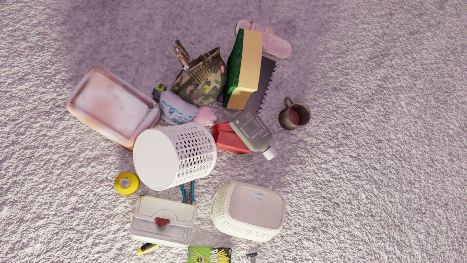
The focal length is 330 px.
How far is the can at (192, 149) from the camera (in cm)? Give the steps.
Edges: (198, 124), (198, 167)
Physical span across the view ~ 15.2 cm
Span in the image = 167 - 124 = 43 px
Depth = focal length * physical span / span in the image = 330 * 15.2 / 43 = 116.7 cm
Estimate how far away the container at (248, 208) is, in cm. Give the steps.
Edges: (210, 211), (285, 211)
Physical span across the view ~ 25.4 cm
Span in the image = 285 - 210 = 75 px
Depth = focal length * physical span / span in the image = 330 * 25.4 / 75 = 111.8 cm
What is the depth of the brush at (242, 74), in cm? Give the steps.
Edges: (248, 29), (238, 110)
Physical span across the view ~ 27.1 cm
Span in the image = sqrt((248 - 238)**2 + (110 - 29)**2) = 82 px
Depth = focal length * physical span / span in the image = 330 * 27.1 / 82 = 109.1 cm
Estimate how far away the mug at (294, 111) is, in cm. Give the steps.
Edges: (299, 101), (290, 130)
Physical span across the view ~ 11.0 cm
Span in the image = sqrt((299 - 290)**2 + (130 - 101)**2) = 30 px
Depth = focal length * physical span / span in the image = 330 * 11.0 / 30 = 121.0 cm
